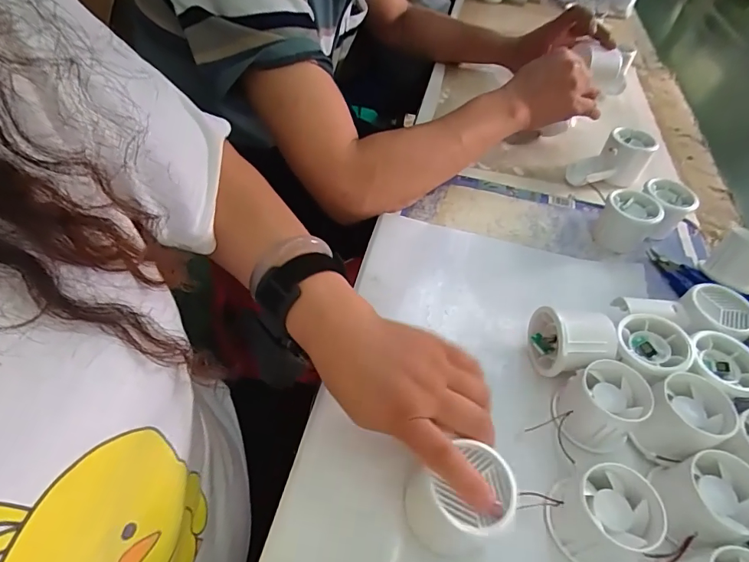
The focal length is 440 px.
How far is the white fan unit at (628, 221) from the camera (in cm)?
49.5
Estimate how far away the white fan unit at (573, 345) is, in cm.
38.1
